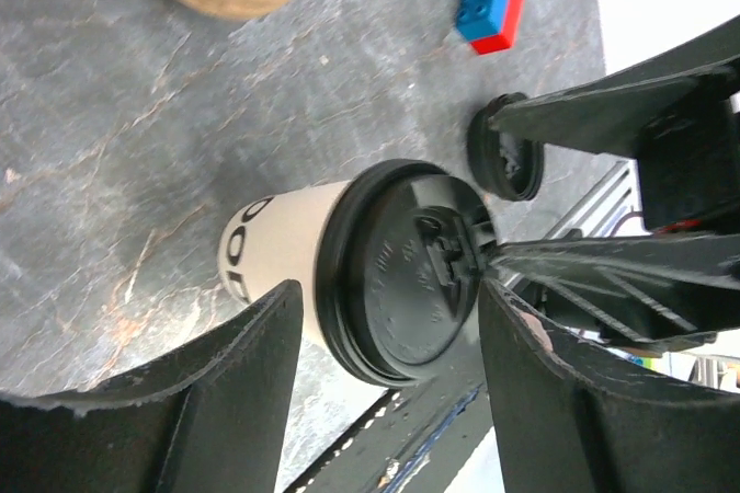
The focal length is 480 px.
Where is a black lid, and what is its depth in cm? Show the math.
Position in the image: (411, 268)
Edges: (385, 385), (423, 163)
Size in pixels = sqrt((423 - 385)^2 + (385 - 163)^2) = 225 px
True size ≈ 8.5 cm
Distance = focal length * true size / size in pixels = 480 * 8.5 / 225 = 18.1 cm
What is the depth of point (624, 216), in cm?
67.7
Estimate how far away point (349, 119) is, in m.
0.302
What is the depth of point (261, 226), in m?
0.208
